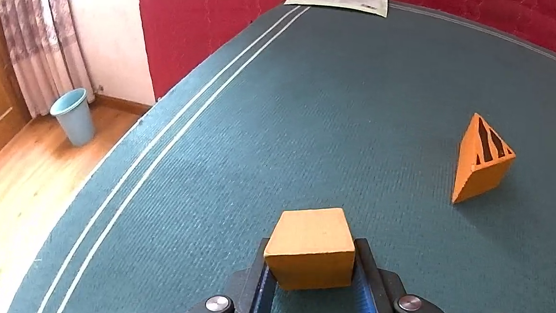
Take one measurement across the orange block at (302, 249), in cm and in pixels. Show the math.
True size ≈ 3.2 cm
Opposite edges: (263, 252), (355, 247)
Size in the image = √((355 - 263)² + (252 - 247)²) = 92 px
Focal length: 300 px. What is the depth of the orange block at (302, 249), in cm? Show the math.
Depth = focal length · true size / size in the image = 300 · 3.2 / 92 = 10.4 cm
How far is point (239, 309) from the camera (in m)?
0.08
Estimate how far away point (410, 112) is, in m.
0.22
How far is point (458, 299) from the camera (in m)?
0.12
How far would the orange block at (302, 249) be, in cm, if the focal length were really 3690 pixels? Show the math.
Depth = focal length · true size / size in the image = 3690 · 3.2 / 92 = 128.3 cm
